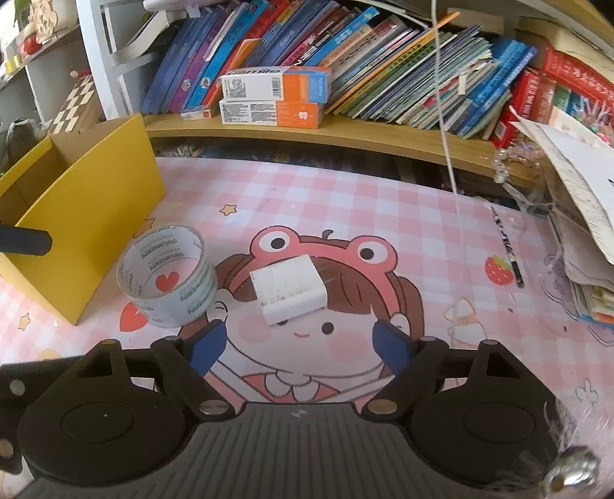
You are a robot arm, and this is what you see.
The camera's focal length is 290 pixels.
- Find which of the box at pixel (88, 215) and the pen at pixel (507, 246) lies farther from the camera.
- the pen
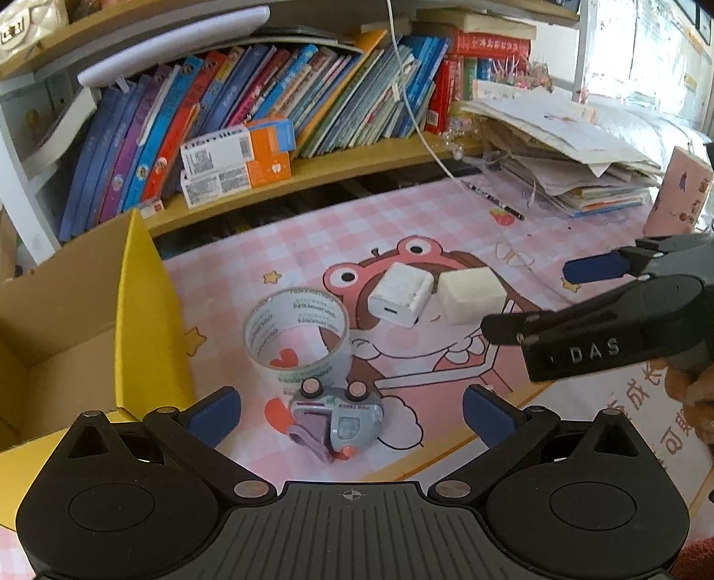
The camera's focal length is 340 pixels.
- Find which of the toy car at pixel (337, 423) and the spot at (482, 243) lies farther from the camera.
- the spot at (482, 243)
